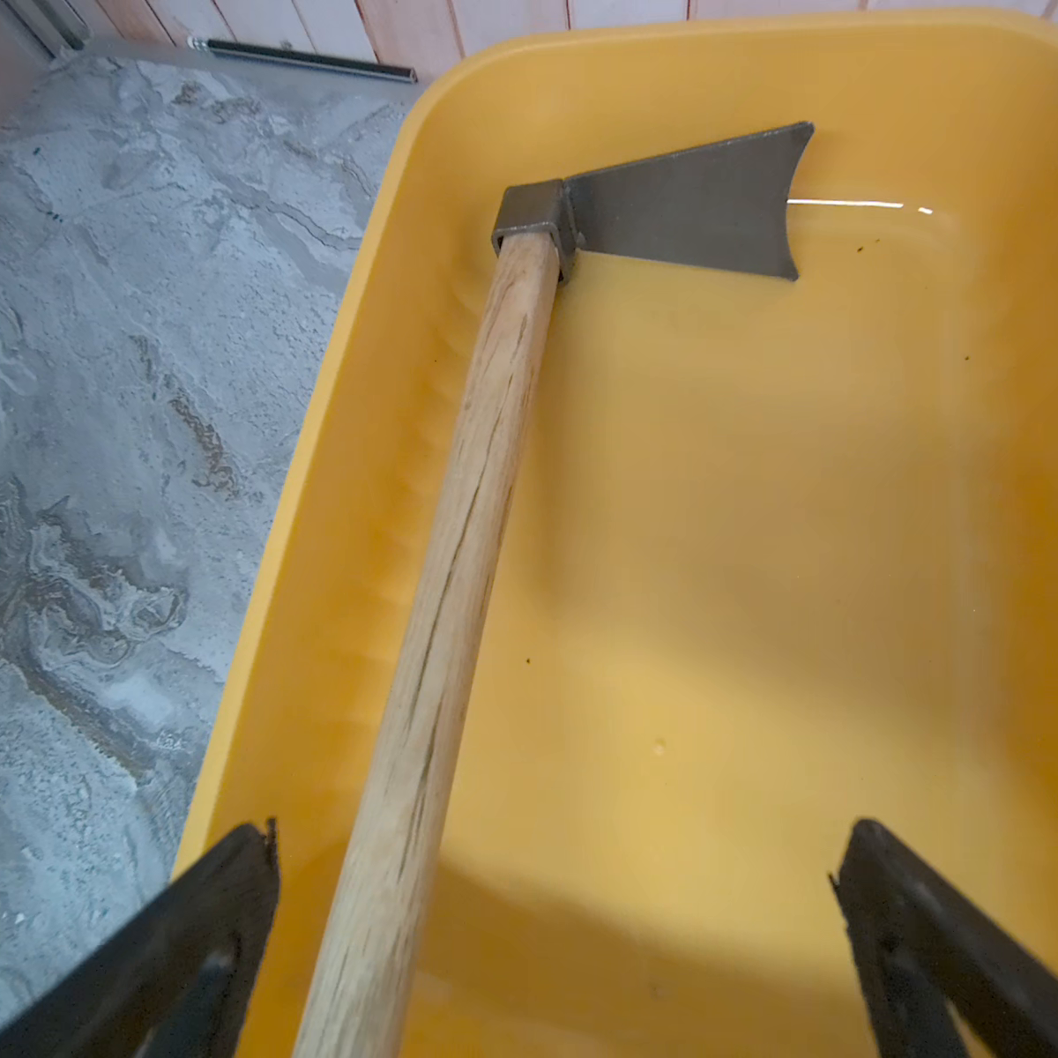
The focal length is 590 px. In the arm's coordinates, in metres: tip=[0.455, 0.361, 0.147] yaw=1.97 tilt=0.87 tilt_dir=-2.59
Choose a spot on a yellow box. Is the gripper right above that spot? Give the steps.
Yellow box: pixel (867, 582)
Spot straight below the gripper: (623, 819)
Gap right in the picture ~ 0.090 m
Gap up in the picture ~ 0.074 m
Picture right, in the arm's axes = (cos(yaw), sin(yaw)) = (cos(1.97), sin(1.97)) = (-0.389, 0.921)
Picture up, in the arm's axes = (-sin(yaw), cos(yaw)) = (-0.921, -0.389)
Move = gap right * picture right + gap up * picture up = 0.090 * (-0.389, 0.921) + 0.074 * (-0.921, -0.389) = (-0.103, 0.054) m
New position = tip + move = (0.455, 0.361) + (-0.103, 0.054) = (0.352, 0.415) m
Length of the move = sqrt((-0.103)**2 + 0.054**2) = 0.116 m
Lined up (within 0.02 m)? 0.116 >= 0.02, so no
